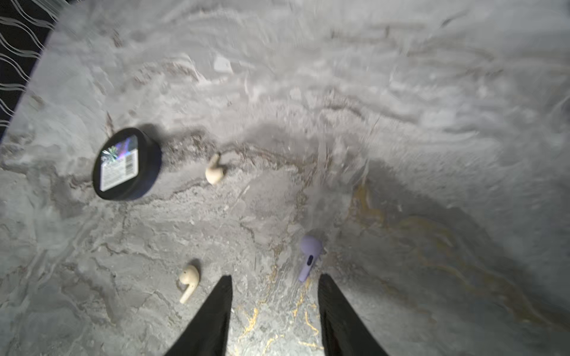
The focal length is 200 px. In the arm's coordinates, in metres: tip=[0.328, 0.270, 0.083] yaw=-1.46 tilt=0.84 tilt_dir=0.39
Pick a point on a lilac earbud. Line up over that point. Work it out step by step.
Lilac earbud: at (310, 257)
Going straight down, the gripper lands at: (302, 272)
Gap right in the picture ≈ 0.007 m
Gap up in the picture ≈ 0.011 m
Picture right, in the arm's axes = (cos(yaw), sin(yaw)) = (cos(-1.46), sin(-1.46)) = (0.111, -0.994)
Picture up, in the arm's axes = (-sin(yaw), cos(yaw)) = (0.994, 0.111)
Move = gap right × picture right + gap up × picture up = 0.007 × (0.111, -0.994) + 0.011 × (0.994, 0.111) = (0.012, -0.006) m
Goal = tip + move = (0.328, 0.270) + (0.012, -0.006) = (0.340, 0.264) m
Distance to move = √(0.012² + (-0.006)²) = 0.013 m
Lined up to begin with (within 0.02 m)? 0.013 < 0.02, so yes
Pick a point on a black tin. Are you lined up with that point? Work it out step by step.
Black tin: at (126, 165)
Going straight down, the gripper lands at: (302, 272)
Gap right in the picture ≈ -0.193 m
Gap up in the picture ≈ 0.097 m
Picture right, in the arm's axes = (cos(yaw), sin(yaw)) = (cos(-1.46), sin(-1.46)) = (0.111, -0.994)
Picture up, in the arm's axes = (-sin(yaw), cos(yaw)) = (0.994, 0.111)
Move = gap right × picture right + gap up × picture up = -0.193 × (0.111, -0.994) + 0.097 × (0.994, 0.111) = (0.075, 0.203) m
Goal = tip + move = (0.328, 0.270) + (0.075, 0.203) = (0.403, 0.473) m
Distance to move = √(0.075² + 0.203²) = 0.216 m
Lined up (within 0.02 m)? 0.216 ≥ 0.02, so no
